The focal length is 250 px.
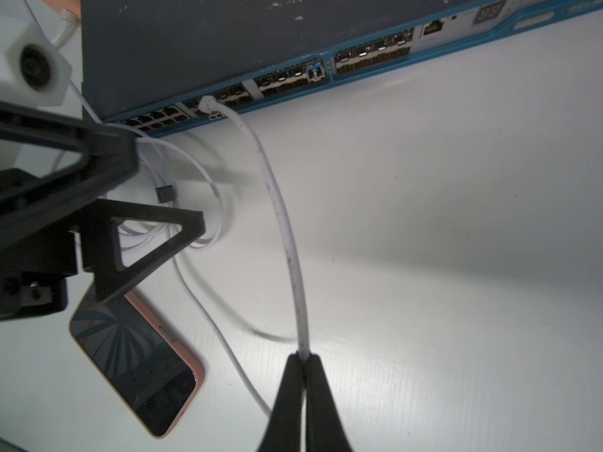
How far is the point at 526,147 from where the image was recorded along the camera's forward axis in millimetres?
187

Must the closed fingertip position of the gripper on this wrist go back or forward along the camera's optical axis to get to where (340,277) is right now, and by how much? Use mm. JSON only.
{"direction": "forward", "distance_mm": 115}

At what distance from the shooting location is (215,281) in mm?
240

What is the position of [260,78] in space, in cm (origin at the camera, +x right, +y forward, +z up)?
(-3.4, 20.7, 11.3)

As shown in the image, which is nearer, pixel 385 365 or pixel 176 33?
pixel 385 365

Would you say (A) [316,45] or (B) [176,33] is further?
(B) [176,33]

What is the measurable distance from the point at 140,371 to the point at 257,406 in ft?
0.39

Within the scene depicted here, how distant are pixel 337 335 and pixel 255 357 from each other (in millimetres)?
75

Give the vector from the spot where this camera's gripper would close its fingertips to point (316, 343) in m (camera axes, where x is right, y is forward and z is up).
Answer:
(0.011, 0.116, -0.041)

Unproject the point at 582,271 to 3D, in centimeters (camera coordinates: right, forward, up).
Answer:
(19.2, 17.2, -2.9)

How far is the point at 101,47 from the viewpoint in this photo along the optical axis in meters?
0.24

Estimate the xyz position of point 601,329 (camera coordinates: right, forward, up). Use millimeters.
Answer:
(199, 167, -64)

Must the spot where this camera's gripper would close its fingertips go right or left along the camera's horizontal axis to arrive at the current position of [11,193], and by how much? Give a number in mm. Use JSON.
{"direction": "left", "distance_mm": 98}

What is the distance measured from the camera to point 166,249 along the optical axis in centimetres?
15.9

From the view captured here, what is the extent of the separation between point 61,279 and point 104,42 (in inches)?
8.87

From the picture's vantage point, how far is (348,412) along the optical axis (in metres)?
0.20

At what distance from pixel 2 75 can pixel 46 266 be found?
3.25 inches

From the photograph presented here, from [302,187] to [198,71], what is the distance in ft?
0.41

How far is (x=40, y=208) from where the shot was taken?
91 millimetres

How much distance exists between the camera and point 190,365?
0.756ft

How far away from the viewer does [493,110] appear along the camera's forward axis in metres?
0.19

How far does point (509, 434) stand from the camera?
6.88 inches

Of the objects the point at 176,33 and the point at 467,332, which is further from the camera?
the point at 176,33

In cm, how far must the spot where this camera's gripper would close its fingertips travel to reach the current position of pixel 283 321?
12.8

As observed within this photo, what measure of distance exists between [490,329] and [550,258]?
0.06m
